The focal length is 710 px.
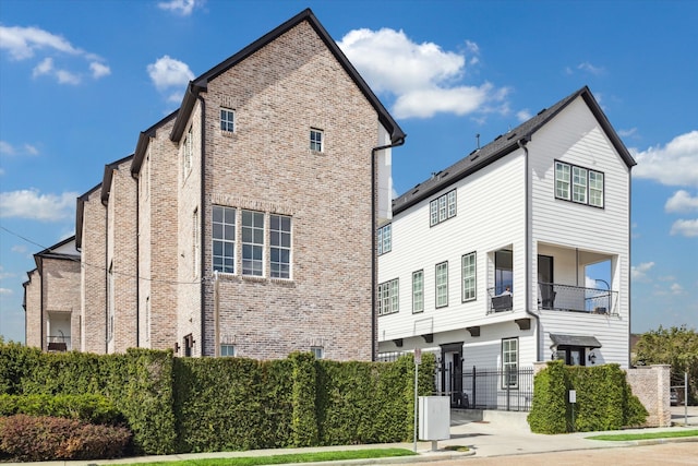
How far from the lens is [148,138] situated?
26.1 m

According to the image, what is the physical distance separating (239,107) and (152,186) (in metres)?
5.06

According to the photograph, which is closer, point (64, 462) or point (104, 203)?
point (64, 462)

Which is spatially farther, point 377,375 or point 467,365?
point 467,365

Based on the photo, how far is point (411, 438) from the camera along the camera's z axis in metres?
20.1

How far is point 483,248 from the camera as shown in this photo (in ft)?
95.3

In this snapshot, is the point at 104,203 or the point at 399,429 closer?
the point at 399,429

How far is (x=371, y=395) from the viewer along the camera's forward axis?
786 inches

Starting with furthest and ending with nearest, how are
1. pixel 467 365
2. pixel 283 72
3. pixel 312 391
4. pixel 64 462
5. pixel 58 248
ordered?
pixel 58 248 → pixel 467 365 → pixel 283 72 → pixel 312 391 → pixel 64 462

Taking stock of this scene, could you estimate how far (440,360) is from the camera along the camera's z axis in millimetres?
32531

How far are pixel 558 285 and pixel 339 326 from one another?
31.1 ft

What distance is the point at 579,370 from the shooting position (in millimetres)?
23922

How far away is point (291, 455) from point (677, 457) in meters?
9.31

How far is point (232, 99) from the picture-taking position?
22328 millimetres

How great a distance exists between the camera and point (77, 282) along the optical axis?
1582 inches

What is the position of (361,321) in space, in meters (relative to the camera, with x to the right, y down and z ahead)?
(0.41, 2.92, 23.56)

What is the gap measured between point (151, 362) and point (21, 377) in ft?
10.5

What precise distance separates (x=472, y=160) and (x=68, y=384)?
66.3 feet

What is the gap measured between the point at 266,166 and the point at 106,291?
1517cm

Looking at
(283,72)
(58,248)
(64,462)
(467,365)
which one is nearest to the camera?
(64,462)

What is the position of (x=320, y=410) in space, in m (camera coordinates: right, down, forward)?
(-0.78, 4.80, 19.23)

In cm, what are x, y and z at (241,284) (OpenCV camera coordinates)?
(-324, 155, 2148)

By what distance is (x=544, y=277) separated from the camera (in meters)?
29.8
